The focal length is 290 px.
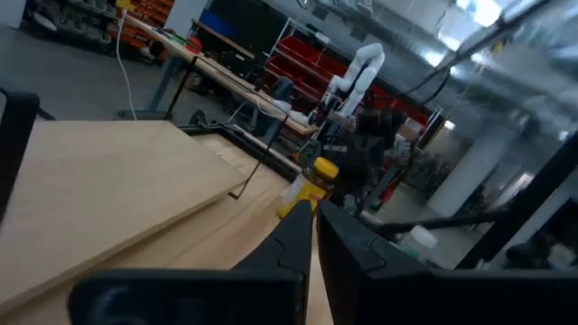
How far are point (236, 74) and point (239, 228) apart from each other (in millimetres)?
2320

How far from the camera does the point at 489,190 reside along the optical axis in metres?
3.768

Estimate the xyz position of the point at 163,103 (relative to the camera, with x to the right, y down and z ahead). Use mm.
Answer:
(-1243, -602, 2829)

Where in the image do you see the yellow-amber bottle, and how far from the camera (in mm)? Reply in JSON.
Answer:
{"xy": [312, 181], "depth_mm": 544}

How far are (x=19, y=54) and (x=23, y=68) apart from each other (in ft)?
0.830

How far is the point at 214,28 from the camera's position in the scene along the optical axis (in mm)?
3719

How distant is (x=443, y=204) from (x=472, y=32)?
2.128m

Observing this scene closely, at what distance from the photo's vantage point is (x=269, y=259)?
2.49 inches

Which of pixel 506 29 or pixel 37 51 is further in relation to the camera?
pixel 37 51

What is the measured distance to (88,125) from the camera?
382 millimetres

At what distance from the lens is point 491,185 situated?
3.759 meters

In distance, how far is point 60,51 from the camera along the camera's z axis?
273.7cm

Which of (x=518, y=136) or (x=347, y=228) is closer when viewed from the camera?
(x=347, y=228)

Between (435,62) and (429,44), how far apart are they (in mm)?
239

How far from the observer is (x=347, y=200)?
2.496 ft

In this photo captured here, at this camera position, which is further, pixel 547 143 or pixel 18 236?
pixel 547 143

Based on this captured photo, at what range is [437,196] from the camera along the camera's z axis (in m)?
3.960

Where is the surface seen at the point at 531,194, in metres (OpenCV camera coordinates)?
(0.535, 0.065, 0.644)
